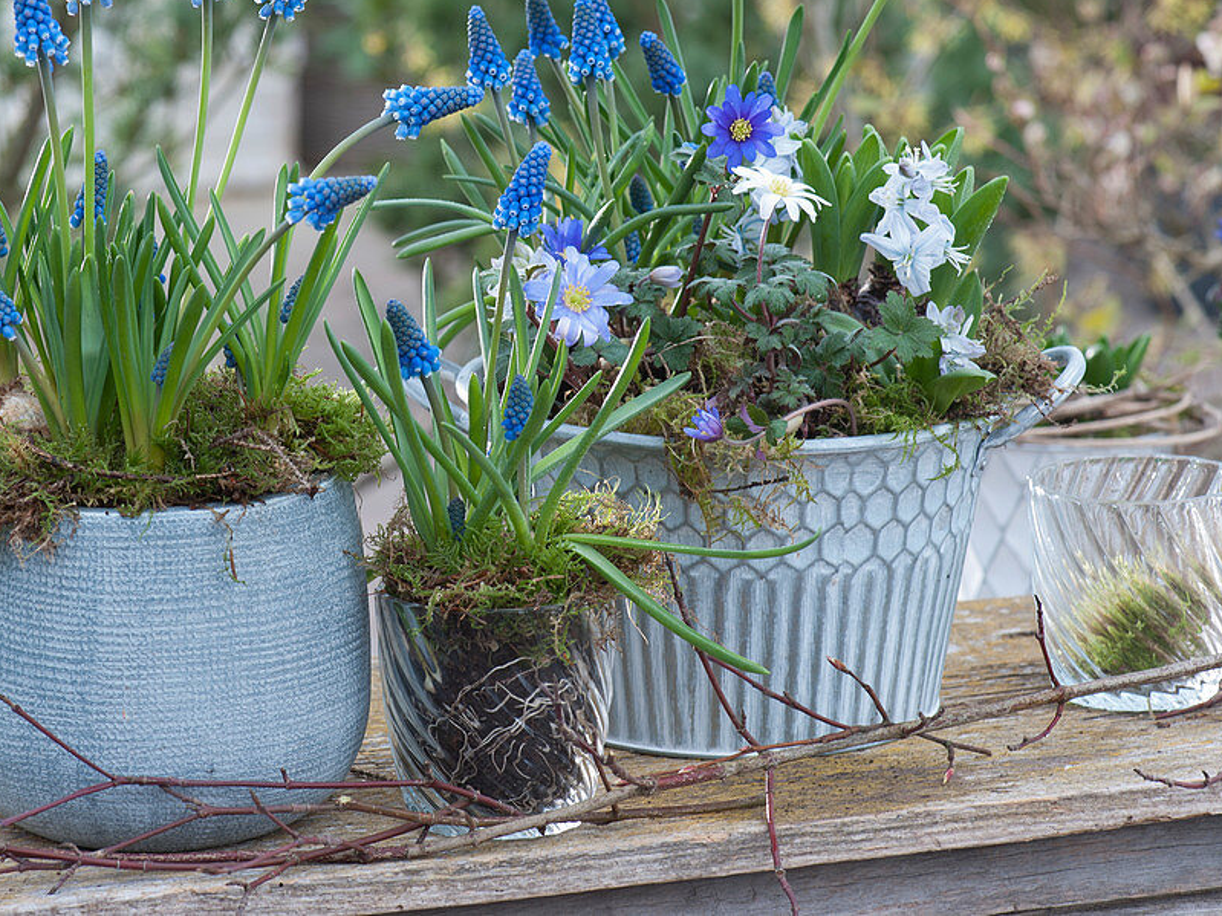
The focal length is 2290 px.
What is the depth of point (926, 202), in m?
0.784
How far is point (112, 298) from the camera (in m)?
0.705
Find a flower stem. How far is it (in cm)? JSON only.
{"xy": [861, 35], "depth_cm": 79.7}
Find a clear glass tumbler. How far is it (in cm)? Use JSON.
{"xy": [1138, 571], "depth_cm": 83.4}
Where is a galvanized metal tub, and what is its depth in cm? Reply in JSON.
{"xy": [809, 586], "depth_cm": 79.0}
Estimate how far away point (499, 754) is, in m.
0.728
